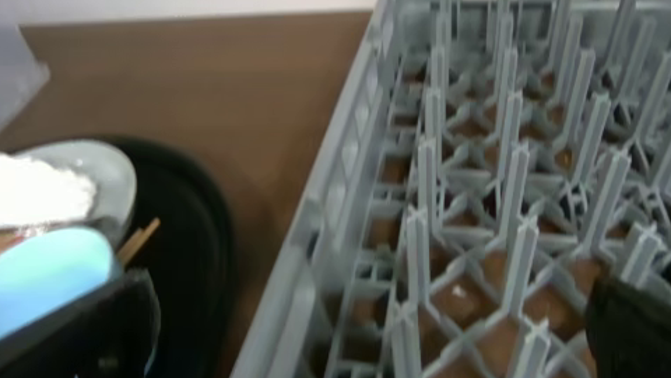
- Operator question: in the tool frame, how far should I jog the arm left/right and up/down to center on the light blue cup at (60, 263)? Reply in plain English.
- You'd move 174 millimeters to the left and 102 millimeters down.
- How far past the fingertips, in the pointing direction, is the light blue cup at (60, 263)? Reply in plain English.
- Approx. 125 millimeters.
